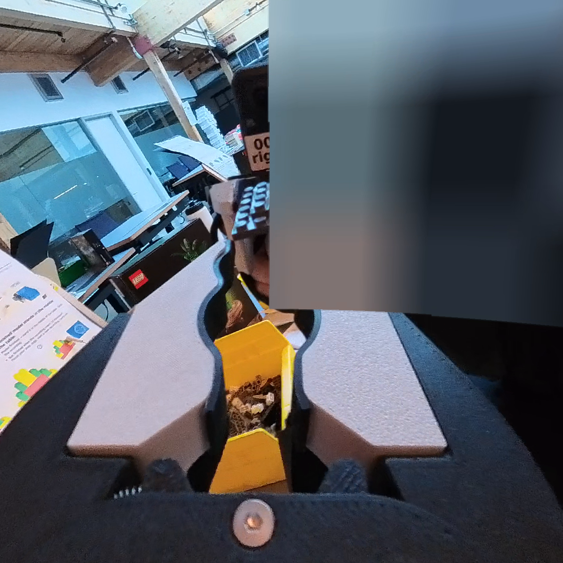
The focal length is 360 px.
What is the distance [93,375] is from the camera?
0.249 ft

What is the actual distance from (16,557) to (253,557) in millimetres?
33

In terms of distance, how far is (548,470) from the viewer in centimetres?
31.8

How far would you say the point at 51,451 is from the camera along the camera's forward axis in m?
0.062

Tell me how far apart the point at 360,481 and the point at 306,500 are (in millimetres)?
11

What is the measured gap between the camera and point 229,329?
710 millimetres

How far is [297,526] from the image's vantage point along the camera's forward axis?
0.166 ft

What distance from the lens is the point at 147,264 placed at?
23.83 inches

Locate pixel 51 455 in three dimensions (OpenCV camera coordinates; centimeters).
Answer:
(-4.0, 3.0, 6.1)

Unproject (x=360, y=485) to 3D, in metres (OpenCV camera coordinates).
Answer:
(0.012, 0.033, 0.059)

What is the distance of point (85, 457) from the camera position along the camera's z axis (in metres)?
0.062

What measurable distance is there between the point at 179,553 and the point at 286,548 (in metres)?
0.014

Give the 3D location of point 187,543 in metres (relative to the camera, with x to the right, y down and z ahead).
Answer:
(-0.013, 0.035, 0.048)

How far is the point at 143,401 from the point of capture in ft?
0.232

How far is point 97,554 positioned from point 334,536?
3.2cm

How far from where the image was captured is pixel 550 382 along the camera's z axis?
35.6 cm
